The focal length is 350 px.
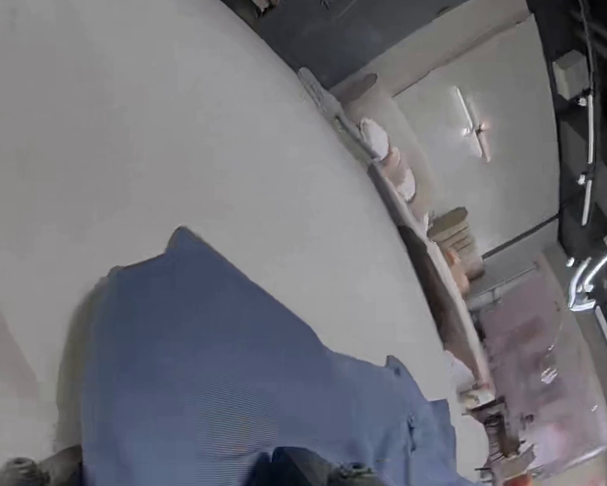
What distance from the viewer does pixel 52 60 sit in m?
0.151

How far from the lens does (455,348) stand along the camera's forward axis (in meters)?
2.024

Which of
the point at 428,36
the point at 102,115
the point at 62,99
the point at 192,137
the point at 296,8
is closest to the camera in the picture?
the point at 62,99

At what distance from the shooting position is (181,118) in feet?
0.792

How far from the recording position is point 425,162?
3.638m

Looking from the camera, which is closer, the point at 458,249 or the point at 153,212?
the point at 153,212

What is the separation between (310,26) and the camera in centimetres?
256.0

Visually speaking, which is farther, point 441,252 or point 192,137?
point 441,252

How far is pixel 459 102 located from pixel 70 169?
390.6 centimetres

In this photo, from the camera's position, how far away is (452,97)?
3285mm

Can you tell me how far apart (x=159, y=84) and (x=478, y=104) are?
3.944 m

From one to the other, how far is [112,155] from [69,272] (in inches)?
3.03

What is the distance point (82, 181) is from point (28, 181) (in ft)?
0.086

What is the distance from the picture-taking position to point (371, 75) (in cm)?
293.9

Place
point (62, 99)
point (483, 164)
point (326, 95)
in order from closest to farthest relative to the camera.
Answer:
point (62, 99) → point (326, 95) → point (483, 164)

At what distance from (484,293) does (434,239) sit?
281.5 centimetres

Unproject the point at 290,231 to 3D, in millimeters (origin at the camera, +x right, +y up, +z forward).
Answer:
(-11, 9, 301)

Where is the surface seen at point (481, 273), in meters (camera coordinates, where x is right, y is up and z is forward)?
(3.215, -0.409, 6.001)

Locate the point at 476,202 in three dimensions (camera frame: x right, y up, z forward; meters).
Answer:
(2.367, 0.593, 4.568)

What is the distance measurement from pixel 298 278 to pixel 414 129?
364.6cm

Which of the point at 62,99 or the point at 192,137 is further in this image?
the point at 192,137

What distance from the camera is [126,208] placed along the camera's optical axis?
5.67 inches

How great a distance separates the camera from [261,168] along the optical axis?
326 millimetres
